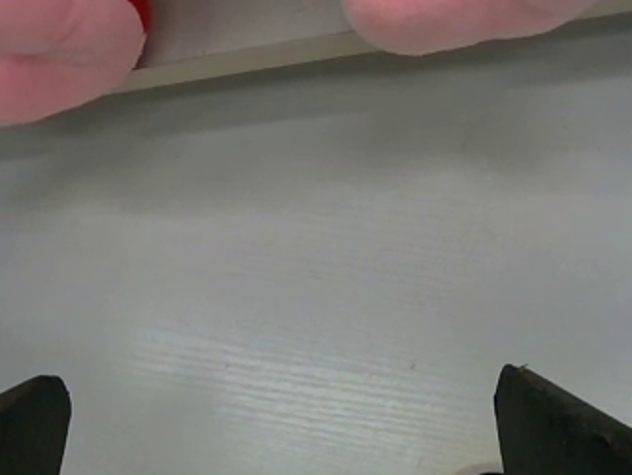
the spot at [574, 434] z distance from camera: 10.5 cm
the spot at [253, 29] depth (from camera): 31.9 cm
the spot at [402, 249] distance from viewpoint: 33.6 cm
